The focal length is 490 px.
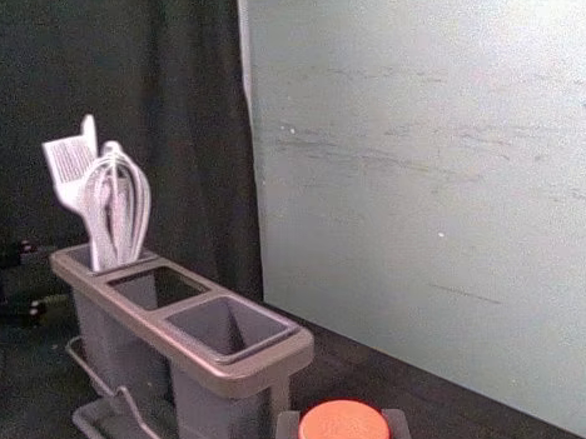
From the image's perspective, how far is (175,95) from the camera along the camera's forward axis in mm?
952

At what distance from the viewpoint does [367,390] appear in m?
0.47

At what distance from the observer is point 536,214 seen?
0.67 m

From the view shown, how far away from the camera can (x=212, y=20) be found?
0.94 metres

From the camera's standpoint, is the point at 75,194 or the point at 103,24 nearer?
the point at 75,194

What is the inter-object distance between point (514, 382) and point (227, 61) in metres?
0.76

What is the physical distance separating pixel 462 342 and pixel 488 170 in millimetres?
291

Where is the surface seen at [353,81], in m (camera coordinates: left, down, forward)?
(-0.101, -0.227, 0.825)

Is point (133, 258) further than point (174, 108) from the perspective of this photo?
No

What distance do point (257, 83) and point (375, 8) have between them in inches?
11.46

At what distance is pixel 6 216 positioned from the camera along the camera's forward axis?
2.794ft

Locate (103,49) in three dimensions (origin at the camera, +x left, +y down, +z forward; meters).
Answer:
(0.329, -0.295, 0.878)

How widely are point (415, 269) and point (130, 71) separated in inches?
24.11

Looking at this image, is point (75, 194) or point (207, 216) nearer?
point (75, 194)

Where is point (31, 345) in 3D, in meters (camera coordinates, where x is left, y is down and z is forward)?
(0.291, 0.141, 0.547)

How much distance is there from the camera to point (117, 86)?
0.90m

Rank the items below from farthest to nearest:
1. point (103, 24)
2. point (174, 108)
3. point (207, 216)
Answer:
point (207, 216)
point (174, 108)
point (103, 24)

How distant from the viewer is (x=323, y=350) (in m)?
0.54

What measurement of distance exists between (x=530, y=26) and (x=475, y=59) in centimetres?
7.9

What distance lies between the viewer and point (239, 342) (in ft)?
0.99

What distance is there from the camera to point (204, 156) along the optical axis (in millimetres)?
1003

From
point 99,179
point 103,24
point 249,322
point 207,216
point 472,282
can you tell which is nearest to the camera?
point 249,322

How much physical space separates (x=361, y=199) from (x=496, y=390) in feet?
1.28
